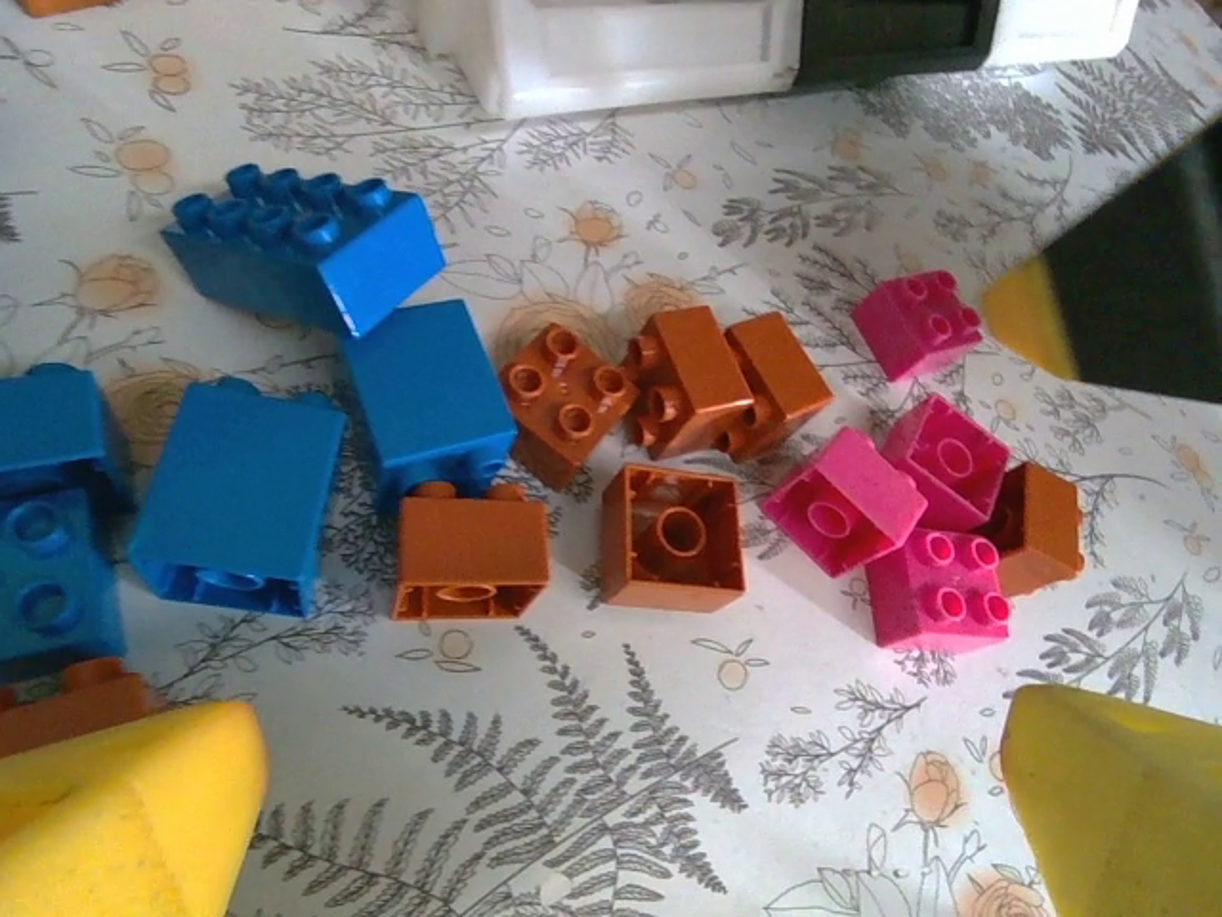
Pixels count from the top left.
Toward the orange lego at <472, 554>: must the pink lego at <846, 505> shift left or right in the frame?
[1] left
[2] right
1
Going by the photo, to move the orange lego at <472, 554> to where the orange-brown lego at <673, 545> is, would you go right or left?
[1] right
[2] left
1
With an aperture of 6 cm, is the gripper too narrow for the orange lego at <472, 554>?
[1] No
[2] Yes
1
